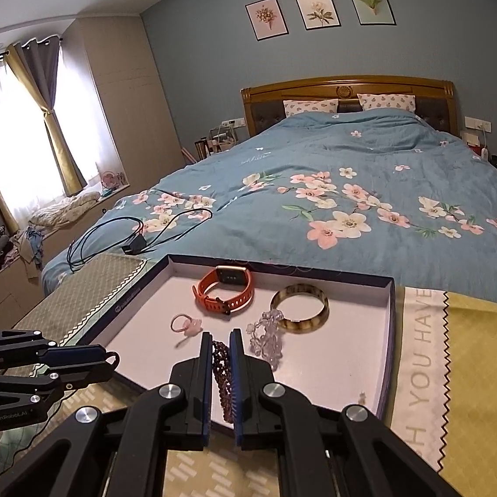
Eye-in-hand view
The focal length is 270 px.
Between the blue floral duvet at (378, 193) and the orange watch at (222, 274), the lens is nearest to the orange watch.
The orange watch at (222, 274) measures 6.8 cm across.
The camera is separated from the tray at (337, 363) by 21.1 cm.
